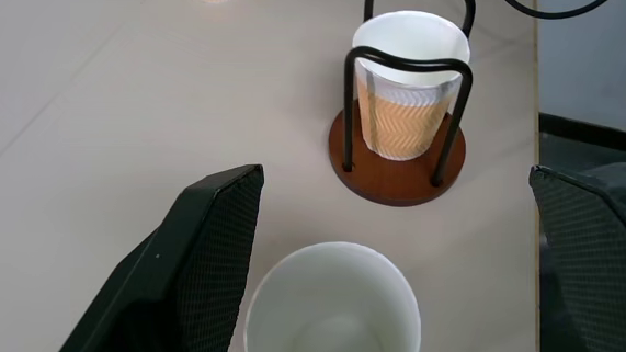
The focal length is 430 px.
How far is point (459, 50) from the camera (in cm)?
27.0
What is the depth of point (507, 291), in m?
0.275
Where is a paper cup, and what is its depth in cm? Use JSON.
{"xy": [332, 336], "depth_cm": 25.4}
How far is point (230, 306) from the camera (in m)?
0.081
